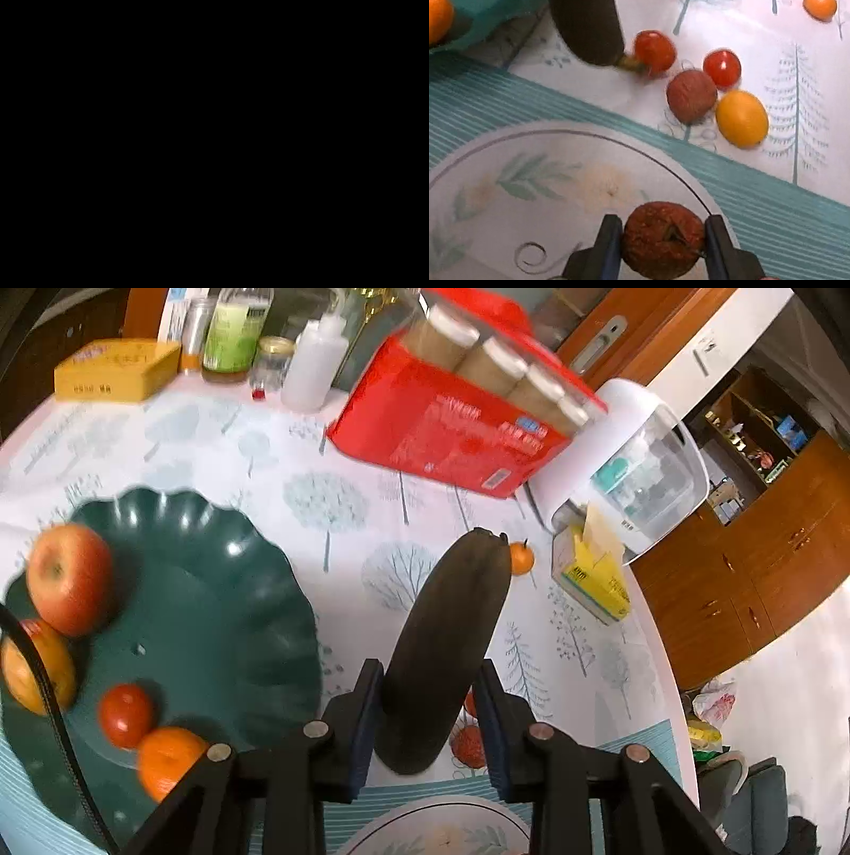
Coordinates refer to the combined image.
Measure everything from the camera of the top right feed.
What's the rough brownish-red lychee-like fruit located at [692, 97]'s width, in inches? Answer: 1.2
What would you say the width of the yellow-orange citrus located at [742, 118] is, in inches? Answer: 1.5
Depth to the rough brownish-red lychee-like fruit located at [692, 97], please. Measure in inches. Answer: 7.4
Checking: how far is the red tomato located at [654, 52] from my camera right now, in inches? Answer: 8.0
